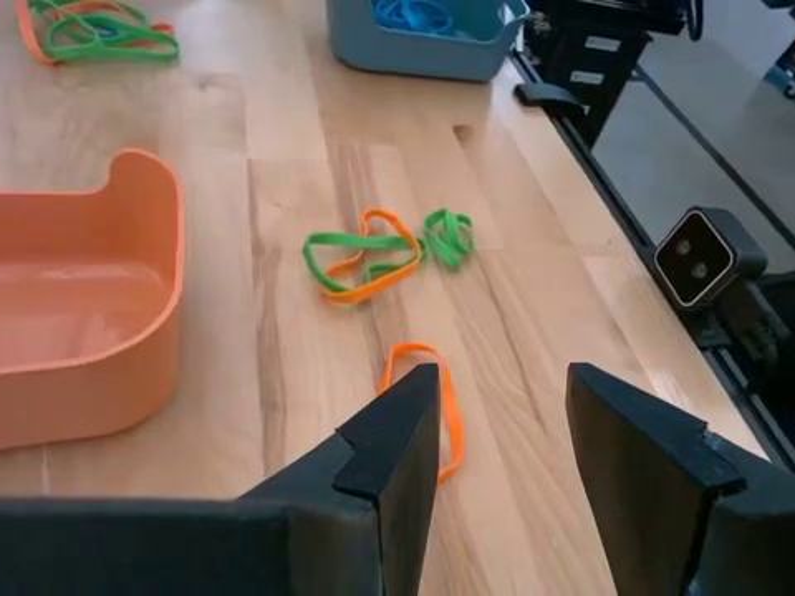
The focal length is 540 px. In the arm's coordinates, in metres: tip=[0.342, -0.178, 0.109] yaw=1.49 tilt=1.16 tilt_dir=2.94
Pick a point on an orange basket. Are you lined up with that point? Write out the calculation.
Orange basket: at (35, 298)
Spot straight below the gripper: (401, 580)
Offset right in the picture ≈ -0.161 m
Offset up in the picture ≈ 0.090 m
Picture right, in the arm's axes = (cos(yaw), sin(yaw)) = (cos(1.49), sin(1.49)) = (0.081, 0.997)
Picture up, in the arm's axes = (-sin(yaw), cos(yaw)) = (-0.997, 0.081)
Move = offset right · picture right + offset up · picture up = -0.161 · (0.081, 0.997) + 0.090 · (-0.997, 0.081) = (-0.103, -0.153) m
Target = tip + move = (0.342, -0.178) + (-0.103, -0.153) = (0.239, -0.331) m
Length of the move = √((-0.103)² + (-0.153)²) = 0.184 m
Lined up (within 0.02 m)? 0.184 ≥ 0.02, so no
